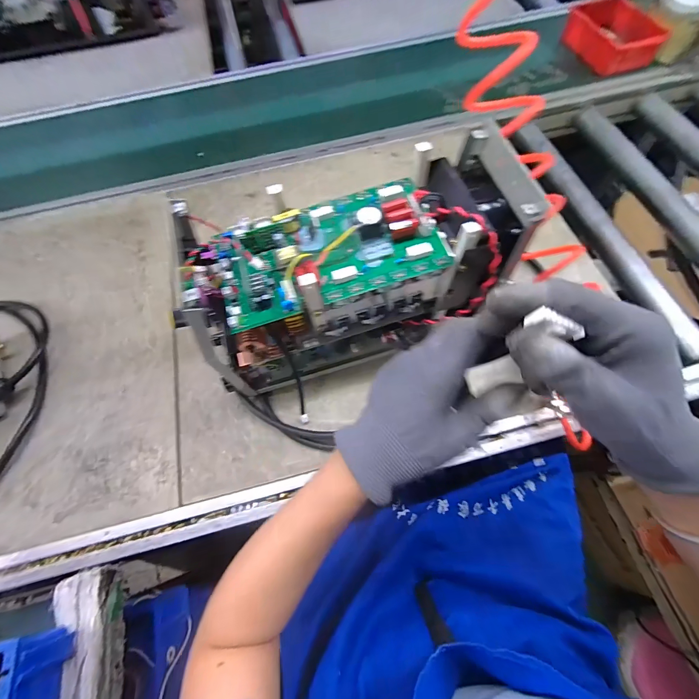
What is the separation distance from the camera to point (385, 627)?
0.400 meters

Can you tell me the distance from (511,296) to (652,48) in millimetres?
1041

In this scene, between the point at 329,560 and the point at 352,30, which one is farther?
the point at 352,30

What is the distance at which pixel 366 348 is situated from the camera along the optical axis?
1.548 feet

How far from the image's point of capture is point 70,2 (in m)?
0.785

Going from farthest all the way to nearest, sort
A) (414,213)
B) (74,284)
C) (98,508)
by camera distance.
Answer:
(74,284) > (98,508) > (414,213)

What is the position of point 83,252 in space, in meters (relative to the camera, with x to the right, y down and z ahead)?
(-0.488, -0.178, 0.606)

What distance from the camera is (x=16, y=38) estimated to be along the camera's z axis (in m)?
0.890

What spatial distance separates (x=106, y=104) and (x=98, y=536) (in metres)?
1.007

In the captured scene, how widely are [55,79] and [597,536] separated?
194.9 cm

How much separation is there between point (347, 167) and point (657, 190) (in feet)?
1.960

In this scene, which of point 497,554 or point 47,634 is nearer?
point 47,634

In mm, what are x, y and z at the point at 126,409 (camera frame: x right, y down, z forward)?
(-329, 89, 487)

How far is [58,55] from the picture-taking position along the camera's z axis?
89.8cm

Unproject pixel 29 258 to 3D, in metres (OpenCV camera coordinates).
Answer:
(-0.565, -0.161, 0.583)

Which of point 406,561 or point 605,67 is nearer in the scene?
point 406,561

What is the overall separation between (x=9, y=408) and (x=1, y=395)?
2.6 centimetres

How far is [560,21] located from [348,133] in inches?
22.18

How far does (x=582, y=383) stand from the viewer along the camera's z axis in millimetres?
178

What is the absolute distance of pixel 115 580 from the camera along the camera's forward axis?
390mm

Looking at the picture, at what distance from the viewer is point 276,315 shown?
33.1 centimetres

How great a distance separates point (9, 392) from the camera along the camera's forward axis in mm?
480

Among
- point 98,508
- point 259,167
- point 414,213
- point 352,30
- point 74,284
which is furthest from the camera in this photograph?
point 352,30
